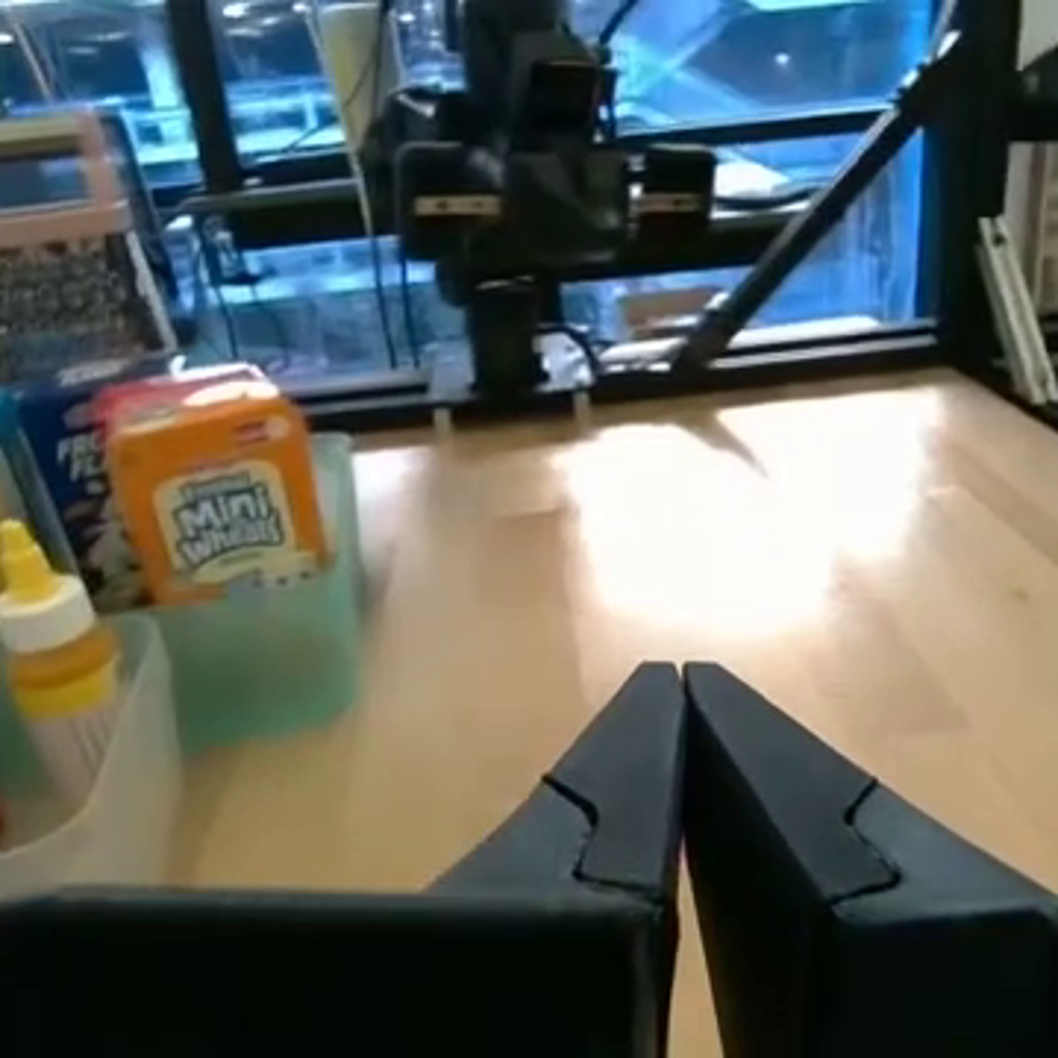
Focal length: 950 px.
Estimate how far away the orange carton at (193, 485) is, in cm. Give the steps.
Actual span: about 7.7 cm
Opposite edges: (115, 502), (310, 460)
Span in pixels = sqrt((310 - 115)^2 + (502 - 460)^2) = 199 px
Distance = focal length * actual span / span in pixels = 950 * 7.7 / 199 = 36.8 cm
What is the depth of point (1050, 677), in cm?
38.1
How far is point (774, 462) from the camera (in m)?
0.613
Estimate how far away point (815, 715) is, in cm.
37.3
